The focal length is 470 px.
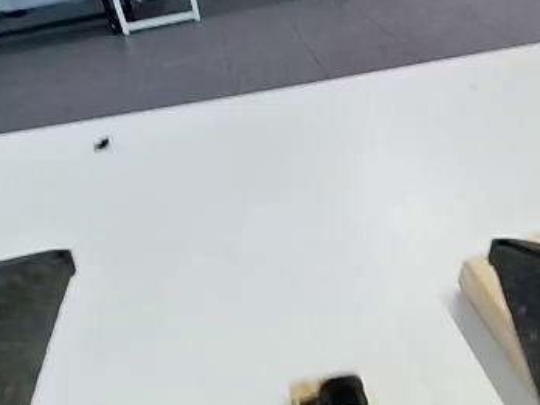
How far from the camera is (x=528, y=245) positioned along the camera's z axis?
8.9 cm

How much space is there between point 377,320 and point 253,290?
0.068 meters

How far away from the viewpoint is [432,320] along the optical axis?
228 mm

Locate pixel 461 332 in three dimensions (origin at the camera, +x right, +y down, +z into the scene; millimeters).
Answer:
(89, 61, 220)

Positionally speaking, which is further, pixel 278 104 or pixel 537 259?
pixel 278 104

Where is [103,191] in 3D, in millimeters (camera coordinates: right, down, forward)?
(-136, -9, 377)

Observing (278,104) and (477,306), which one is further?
(278,104)

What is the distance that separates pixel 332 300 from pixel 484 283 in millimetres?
72

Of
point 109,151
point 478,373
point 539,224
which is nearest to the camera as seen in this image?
point 478,373

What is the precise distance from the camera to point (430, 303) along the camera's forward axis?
0.778 feet

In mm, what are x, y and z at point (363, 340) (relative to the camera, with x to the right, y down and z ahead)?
(45, 66, 222)

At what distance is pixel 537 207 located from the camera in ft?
0.949

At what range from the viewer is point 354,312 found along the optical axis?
237 millimetres

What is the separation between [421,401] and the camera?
19.2 cm

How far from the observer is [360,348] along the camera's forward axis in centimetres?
21.8

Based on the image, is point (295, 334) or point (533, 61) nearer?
point (295, 334)

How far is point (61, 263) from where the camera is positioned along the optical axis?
0.298 feet

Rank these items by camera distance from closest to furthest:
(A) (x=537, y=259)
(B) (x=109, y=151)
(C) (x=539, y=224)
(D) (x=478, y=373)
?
(A) (x=537, y=259), (D) (x=478, y=373), (C) (x=539, y=224), (B) (x=109, y=151)

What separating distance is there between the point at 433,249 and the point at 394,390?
100 millimetres

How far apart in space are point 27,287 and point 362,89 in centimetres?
42.7

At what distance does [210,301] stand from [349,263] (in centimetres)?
8.3

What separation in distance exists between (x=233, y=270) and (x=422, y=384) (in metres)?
0.120

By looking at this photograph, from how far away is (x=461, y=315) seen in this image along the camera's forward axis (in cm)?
22.9
